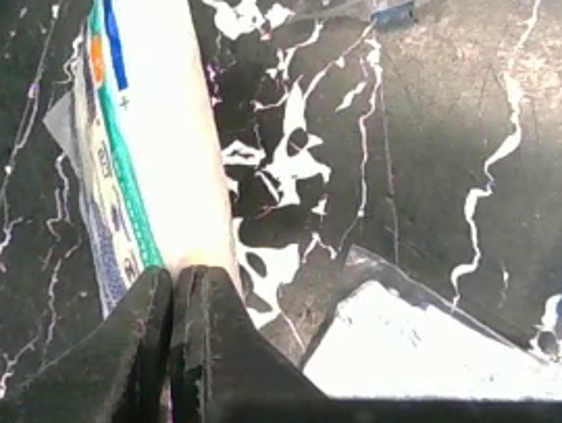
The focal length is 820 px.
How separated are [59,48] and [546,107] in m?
0.162

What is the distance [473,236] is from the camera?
0.260 meters

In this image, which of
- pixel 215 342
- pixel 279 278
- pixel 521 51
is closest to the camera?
pixel 215 342

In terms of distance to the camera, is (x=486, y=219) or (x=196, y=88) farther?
(x=486, y=219)

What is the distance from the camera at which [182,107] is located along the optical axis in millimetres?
152

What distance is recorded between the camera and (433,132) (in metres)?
0.259

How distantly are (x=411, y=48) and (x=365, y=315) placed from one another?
0.084 m

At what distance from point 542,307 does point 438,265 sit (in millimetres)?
33

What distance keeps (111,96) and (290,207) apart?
0.122 m

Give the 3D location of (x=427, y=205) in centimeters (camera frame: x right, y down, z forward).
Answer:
(4.6, -0.2, 26.2)

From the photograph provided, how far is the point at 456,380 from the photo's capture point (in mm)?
252

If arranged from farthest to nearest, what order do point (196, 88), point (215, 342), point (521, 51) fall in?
point (521, 51)
point (196, 88)
point (215, 342)

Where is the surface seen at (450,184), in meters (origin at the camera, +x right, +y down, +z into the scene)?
(0.053, -0.009, 0.260)

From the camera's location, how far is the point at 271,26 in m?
0.265

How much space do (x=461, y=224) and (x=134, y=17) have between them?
0.142 meters

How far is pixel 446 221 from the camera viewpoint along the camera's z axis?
261mm

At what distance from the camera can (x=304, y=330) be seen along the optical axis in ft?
0.899

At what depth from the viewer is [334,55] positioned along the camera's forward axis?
263 millimetres

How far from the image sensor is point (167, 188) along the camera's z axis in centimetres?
14.8

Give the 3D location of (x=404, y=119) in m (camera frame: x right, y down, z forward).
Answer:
(0.039, -0.029, 0.261)

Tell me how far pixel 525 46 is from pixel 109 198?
145mm

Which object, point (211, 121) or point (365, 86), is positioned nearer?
point (211, 121)
